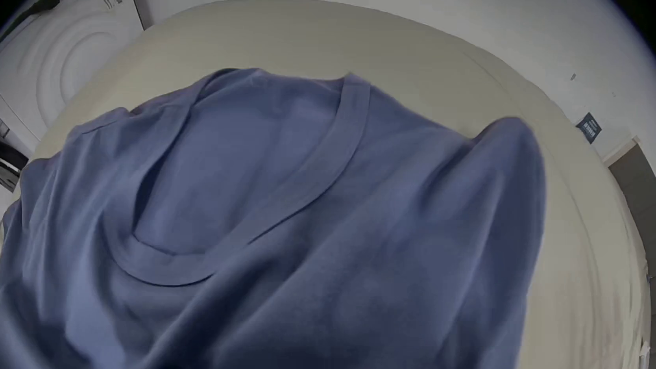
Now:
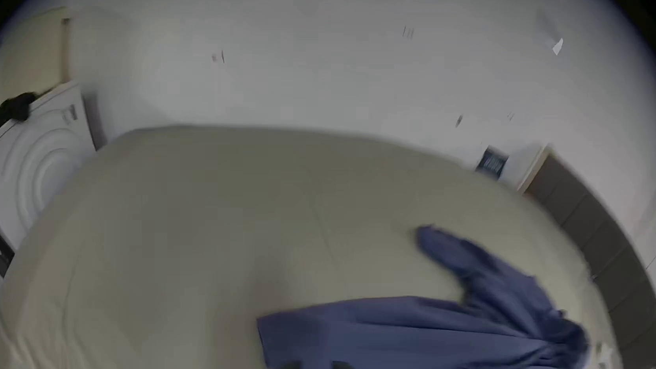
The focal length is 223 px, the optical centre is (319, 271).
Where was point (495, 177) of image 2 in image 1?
[589, 140]
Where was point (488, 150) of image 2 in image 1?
[588, 115]
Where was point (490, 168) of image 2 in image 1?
[587, 131]
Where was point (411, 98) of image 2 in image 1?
out of view
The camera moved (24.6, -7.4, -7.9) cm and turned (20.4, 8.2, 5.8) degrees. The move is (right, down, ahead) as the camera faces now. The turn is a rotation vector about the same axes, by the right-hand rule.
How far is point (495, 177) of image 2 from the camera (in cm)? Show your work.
Same point in image 1: (589, 140)
Lens distortion: too large to triangulate
Estimated depth ≈ 84.3 cm
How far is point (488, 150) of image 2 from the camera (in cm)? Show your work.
Same point in image 1: (588, 115)
Lens distortion: too large to triangulate
Estimated depth ≈ 74.8 cm
